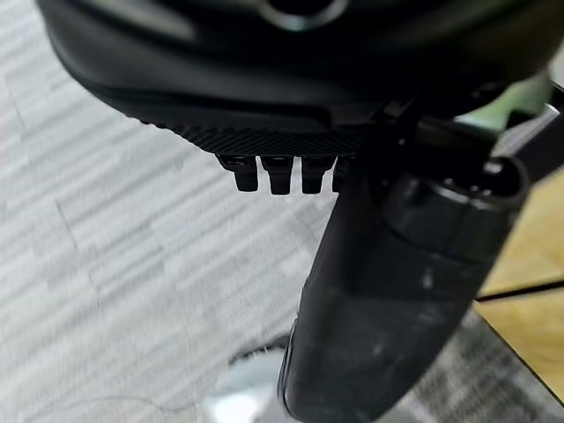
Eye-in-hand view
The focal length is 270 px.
Q: Tell me the distance from the viewpoint to pixel [513, 373]. (in centimeters) Roughly is fine.
A: About 55 centimeters from the camera.
Q: Can you tell me which is farther away, pixel [488, 227] or pixel [148, 315]?
A: Farther: pixel [148, 315]
Q: Could you estimate how far pixel [241, 221] is from the camera? (in centimeters) Roughly is fine.
A: Approximately 69 centimeters.
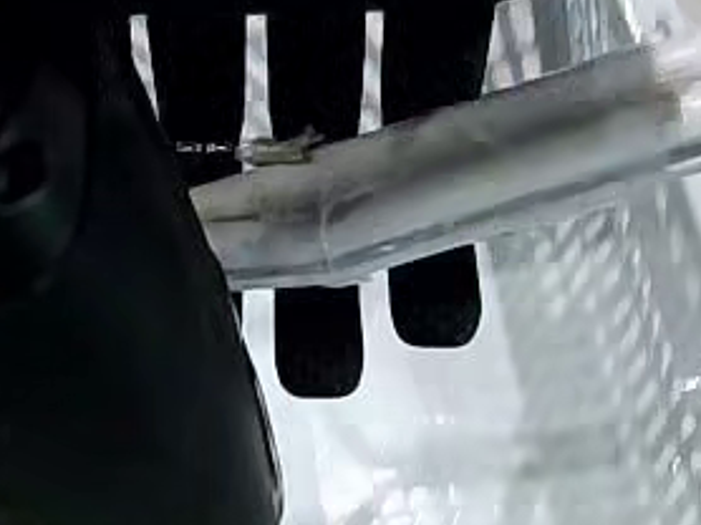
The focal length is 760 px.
Q: Tell me the distance from the viewpoint to pixel [233, 362]. (in centimeters) Roughly is fine.
A: About 8 centimeters from the camera.
Q: Could you estimate how far pixel [44, 480] is from the camera? (in centimeters) Roughly is fine.
A: Approximately 7 centimeters.
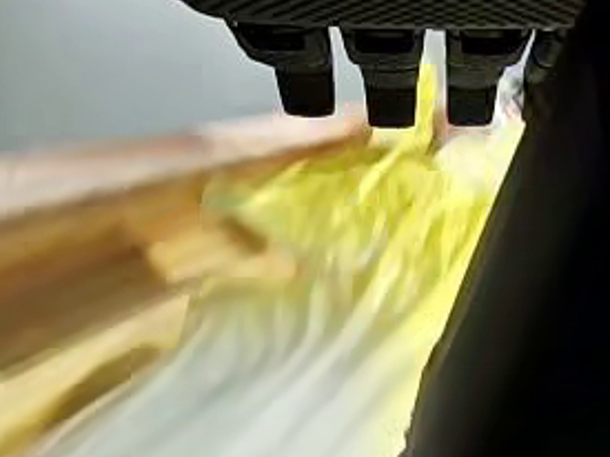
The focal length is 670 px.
Q: Tell me the distance from the viewpoint to pixel [36, 413]. (in centimeters) Roughly is fine.
A: About 17 centimeters from the camera.
Q: Could you estimate how far pixel [165, 302] is from the camera? (in centimeters) Roughly is fine.
A: Approximately 20 centimeters.
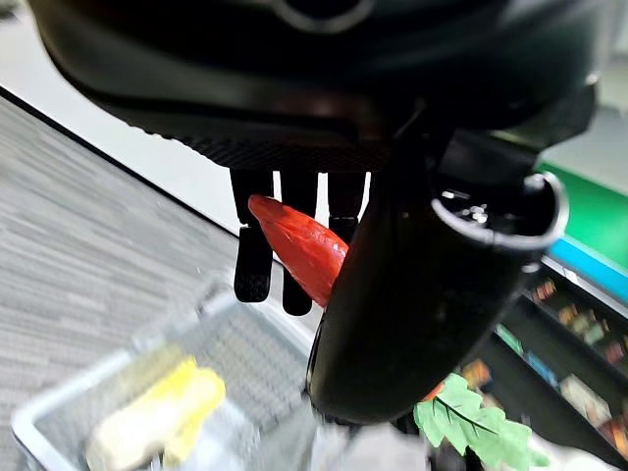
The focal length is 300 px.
Q: Tell me the distance from the viewpoint to pixel [424, 46]. (in centimeters) Roughly is fine.
A: About 4 centimeters from the camera.
Q: Could you estimate how far pixel [191, 131] is from the camera? (in centimeters) Roughly is fine.
A: Approximately 7 centimeters.
